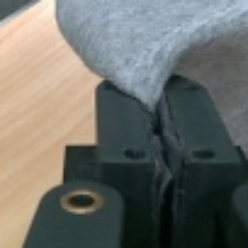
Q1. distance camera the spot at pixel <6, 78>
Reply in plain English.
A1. It's roughly 394 millimetres from the lens.

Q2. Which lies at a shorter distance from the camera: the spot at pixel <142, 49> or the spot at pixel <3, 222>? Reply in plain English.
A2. The spot at pixel <142, 49>.

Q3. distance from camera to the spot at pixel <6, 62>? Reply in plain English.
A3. It's roughly 405 millimetres from the lens.

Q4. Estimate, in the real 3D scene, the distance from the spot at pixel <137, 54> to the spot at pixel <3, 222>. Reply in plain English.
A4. Roughly 238 millimetres.

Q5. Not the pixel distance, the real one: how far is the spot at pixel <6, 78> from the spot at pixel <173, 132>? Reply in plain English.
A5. Estimated: 320 millimetres.

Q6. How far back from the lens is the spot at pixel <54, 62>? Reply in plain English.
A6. About 400 millimetres.

